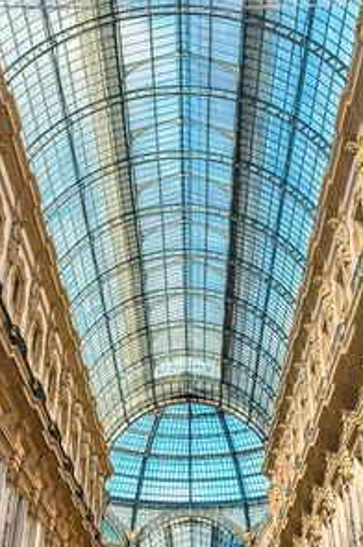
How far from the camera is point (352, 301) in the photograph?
23831 millimetres

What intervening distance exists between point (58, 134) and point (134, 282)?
841 inches

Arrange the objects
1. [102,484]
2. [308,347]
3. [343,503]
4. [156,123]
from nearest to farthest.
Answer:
[343,503] → [308,347] → [156,123] → [102,484]

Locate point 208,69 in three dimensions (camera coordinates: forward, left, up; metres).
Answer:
(42.43, -1.42, 10.79)

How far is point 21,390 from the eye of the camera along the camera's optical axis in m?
28.0

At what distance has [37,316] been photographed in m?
33.4

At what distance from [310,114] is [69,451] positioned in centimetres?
2068

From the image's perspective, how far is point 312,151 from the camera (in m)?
41.3

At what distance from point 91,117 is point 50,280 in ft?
38.7

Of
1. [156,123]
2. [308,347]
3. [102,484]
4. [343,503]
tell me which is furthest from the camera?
[102,484]

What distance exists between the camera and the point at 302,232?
47.8 meters

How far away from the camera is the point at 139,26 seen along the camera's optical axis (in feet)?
128

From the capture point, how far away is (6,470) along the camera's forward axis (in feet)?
92.1

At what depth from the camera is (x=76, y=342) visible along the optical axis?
4124 cm

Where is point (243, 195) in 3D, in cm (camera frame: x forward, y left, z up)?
(5044, -386, 486)

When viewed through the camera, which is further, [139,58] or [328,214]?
[139,58]

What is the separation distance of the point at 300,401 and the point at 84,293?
20574 millimetres

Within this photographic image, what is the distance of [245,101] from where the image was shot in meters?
42.6

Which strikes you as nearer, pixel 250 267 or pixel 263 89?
pixel 263 89

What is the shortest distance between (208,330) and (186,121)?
2717cm

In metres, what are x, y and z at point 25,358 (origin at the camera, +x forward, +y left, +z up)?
(28.40, 5.39, -2.91)

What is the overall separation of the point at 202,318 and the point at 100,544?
73.9 ft
